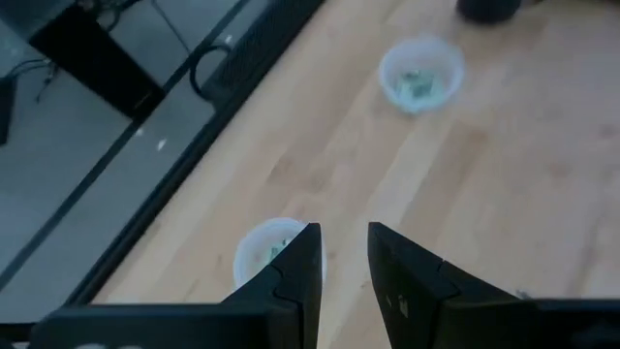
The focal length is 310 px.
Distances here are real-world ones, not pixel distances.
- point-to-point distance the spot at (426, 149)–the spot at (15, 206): 1895 millimetres
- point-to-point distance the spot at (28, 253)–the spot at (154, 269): 1483 millimetres
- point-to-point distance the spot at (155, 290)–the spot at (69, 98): 1816 millimetres
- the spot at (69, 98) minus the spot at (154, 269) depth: 1287 millimetres
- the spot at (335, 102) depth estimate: 470 millimetres
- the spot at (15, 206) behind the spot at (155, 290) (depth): 1078 millimetres
